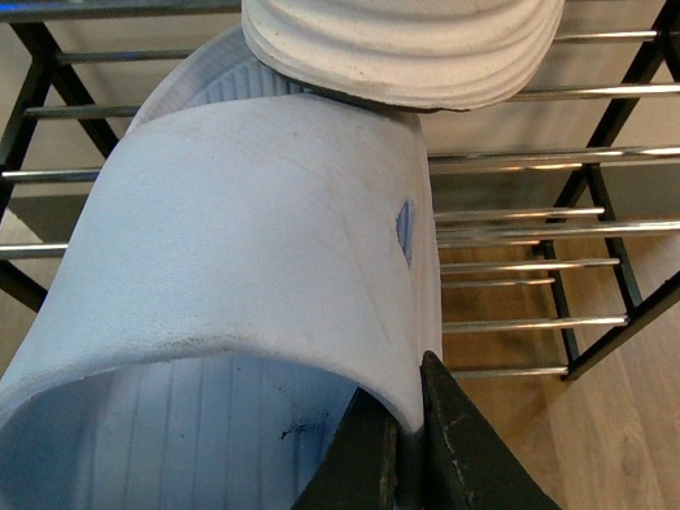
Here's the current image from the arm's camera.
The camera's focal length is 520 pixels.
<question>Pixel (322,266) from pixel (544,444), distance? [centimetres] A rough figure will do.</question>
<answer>55 cm</answer>
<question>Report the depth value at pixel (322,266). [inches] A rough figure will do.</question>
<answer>3 in</answer>
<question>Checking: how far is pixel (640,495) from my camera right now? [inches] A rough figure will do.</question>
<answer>20 in</answer>
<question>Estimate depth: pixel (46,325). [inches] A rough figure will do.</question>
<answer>3 in</answer>
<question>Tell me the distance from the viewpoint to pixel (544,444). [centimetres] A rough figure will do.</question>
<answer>55 cm</answer>
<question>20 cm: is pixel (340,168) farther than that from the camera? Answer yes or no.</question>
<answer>No</answer>
